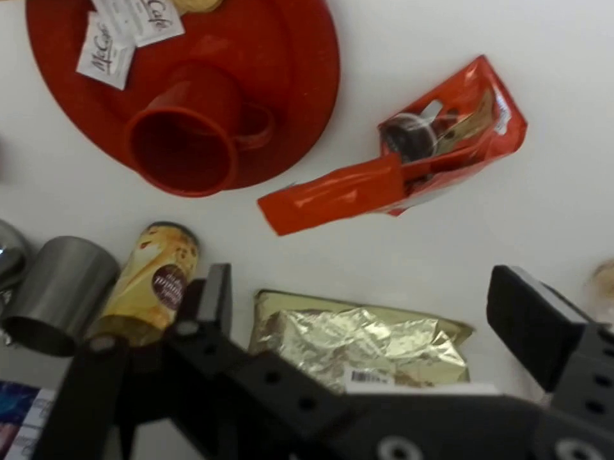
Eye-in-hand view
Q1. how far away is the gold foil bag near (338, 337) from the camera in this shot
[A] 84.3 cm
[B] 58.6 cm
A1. [B]

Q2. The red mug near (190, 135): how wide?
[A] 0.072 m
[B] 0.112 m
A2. [B]

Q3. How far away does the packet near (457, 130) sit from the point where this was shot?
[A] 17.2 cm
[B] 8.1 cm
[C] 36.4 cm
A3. [C]

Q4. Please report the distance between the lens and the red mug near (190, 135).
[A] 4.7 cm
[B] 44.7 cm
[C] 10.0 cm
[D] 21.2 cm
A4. [B]

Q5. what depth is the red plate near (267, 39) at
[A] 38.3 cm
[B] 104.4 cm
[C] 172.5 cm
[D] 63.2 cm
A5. [A]

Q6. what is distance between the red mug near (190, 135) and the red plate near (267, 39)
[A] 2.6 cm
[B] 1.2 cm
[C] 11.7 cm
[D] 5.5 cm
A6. [C]

